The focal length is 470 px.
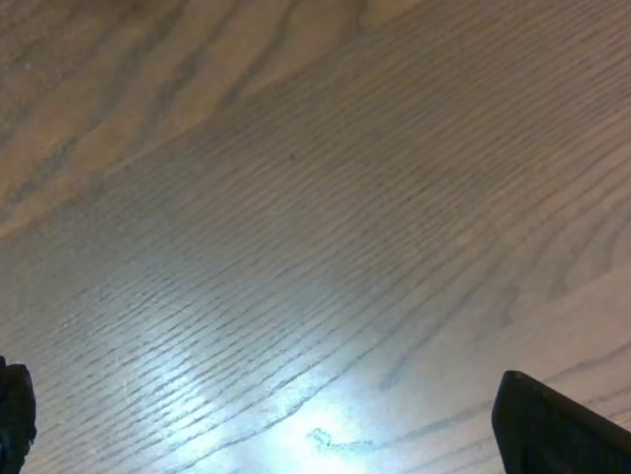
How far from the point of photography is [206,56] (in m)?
0.213

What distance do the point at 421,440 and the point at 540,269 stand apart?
0.117 metres

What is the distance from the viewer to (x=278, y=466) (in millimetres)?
265

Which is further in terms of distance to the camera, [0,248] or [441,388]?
[441,388]

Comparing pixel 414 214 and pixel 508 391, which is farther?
pixel 414 214

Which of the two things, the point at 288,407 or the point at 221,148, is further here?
the point at 288,407

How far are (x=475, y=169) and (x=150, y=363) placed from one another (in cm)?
19.7

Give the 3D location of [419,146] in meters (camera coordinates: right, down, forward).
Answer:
(0.052, -0.045, 0.240)

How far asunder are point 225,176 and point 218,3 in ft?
0.261

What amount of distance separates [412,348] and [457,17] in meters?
0.170

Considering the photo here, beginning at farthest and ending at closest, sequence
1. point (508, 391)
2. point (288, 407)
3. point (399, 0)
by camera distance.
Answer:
point (288, 407), point (399, 0), point (508, 391)

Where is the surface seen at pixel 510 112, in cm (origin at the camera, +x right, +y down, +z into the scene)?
(9.7, -6.3, 24.4)

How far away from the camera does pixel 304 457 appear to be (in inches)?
10.49

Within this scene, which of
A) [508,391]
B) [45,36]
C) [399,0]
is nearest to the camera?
[508,391]

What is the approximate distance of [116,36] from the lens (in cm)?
20.3

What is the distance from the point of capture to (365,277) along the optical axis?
0.249m

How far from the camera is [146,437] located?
247 mm

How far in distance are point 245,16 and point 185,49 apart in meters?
0.032

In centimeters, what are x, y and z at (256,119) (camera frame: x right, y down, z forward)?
(-2.9, -5.7, 22.3)

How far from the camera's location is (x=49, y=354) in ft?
0.749

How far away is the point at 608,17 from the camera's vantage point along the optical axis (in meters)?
0.243

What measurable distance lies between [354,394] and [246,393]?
0.060m

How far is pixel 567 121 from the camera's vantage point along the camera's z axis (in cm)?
25.0
